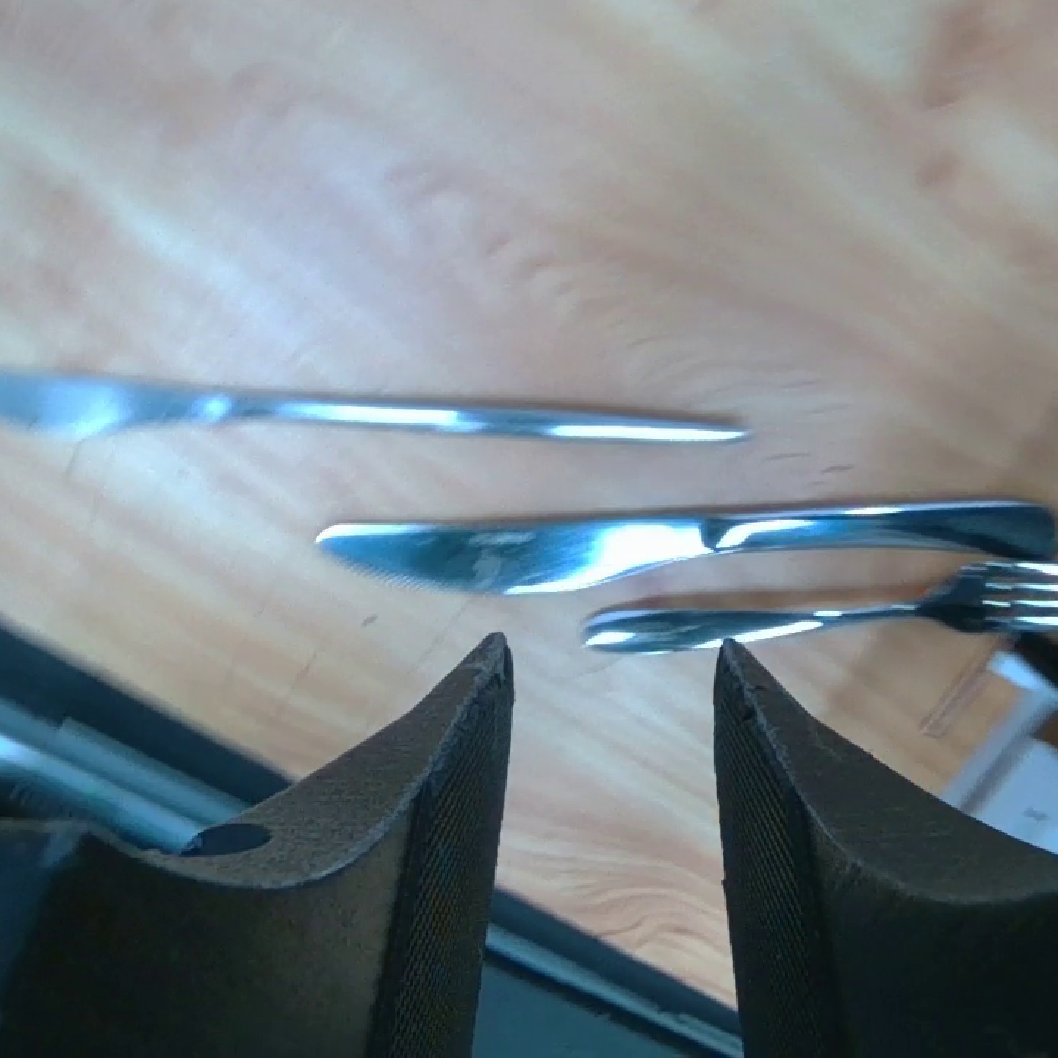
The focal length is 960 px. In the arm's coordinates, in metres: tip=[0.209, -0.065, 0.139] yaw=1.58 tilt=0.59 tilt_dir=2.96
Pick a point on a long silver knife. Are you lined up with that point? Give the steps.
Long silver knife: at (503, 556)
Where the gripper would land: (555, 466)
Error right in the picture: about -0.015 m
Error up in the picture: about -0.028 m
Picture right, in the arm's axes = (cos(yaw), sin(yaw)) = (cos(1.58), sin(1.58)) = (-0.009, 1.000)
Picture up, in the arm's axes = (-sin(yaw), cos(yaw)) = (-1.000, -0.009)
Move = error right * picture right + error up * picture up = -0.015 * (-0.009, 1.000) + (-0.028) * (-1.000, -0.009) = (0.028, -0.015) m
Target = tip + move = (0.209, -0.065) + (0.028, -0.015) = (0.237, -0.080) m
Length of the move = sqrt(0.028^2 + (-0.015)^2) = 0.032 m
Lined up (within 0.02 m)? 0.032 >= 0.02, so no
